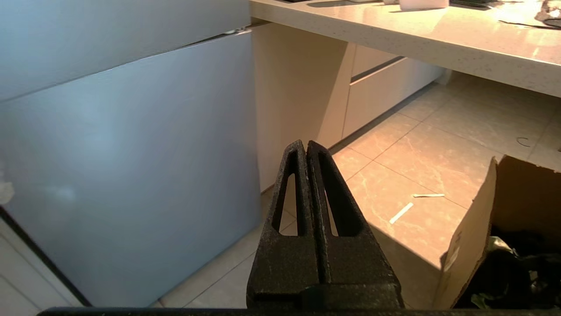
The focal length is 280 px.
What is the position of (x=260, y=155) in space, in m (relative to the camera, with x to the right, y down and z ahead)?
(-0.074, -0.005, 1.023)

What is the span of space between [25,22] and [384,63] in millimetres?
1349

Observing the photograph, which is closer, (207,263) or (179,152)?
(179,152)

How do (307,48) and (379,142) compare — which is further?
(379,142)

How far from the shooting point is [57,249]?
604mm

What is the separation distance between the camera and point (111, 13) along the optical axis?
0.482m

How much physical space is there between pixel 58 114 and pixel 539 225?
135.8 cm

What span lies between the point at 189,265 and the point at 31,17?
772 millimetres

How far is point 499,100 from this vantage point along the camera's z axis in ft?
6.128

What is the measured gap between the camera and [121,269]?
0.749m

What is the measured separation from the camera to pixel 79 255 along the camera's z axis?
64.6 centimetres

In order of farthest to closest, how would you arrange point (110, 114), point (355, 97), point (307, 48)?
point (355, 97)
point (307, 48)
point (110, 114)

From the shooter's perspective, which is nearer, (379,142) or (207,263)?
(207,263)

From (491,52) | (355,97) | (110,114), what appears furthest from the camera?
(355,97)

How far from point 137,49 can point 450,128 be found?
5.500 feet

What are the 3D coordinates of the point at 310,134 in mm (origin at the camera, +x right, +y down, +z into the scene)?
(126, -95, 1205)

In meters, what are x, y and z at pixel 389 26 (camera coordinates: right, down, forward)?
(0.199, -0.236, 0.511)

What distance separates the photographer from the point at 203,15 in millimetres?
593

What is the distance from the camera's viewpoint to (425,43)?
45.9 centimetres

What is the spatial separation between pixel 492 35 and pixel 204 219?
0.822 metres

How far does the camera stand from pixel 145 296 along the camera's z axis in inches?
33.82

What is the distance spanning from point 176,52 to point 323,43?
22.98 inches

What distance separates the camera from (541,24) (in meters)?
0.517
